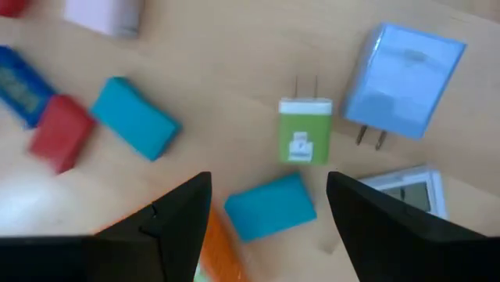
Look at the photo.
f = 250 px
[request] Right or left: which way to slide the gripper toward the green plug?
[reply] right
[request] Aligning with the light-blue plug block at (x=402, y=78). Lateral correction? Vertical correction? Give it in cm. Use signs: + is left and down.
[reply] [-7.5, -3.8]
[request] Along the gripper's pointing direction, would the red block at (x=59, y=134) lie beyond a 22 centimeters advance? Write 1 for yes and 0 for no.
[reply] 0
[request] In the direction the fingers point, how far is the light-blue plug block at (x=402, y=78) ahead of the jaws? Give it in cm.
[reply] 4.7
[request] How far do the fingertips need to slide left or right to match up with the red block at (x=59, y=134)? Give it in cm. Use signs: + is left.
[reply] 16.6
[request] Advance the TCP 3 centimeters along its approach direction: would it remain short of the green plug? Write 1 for yes and 0 for no.
[reply] 1
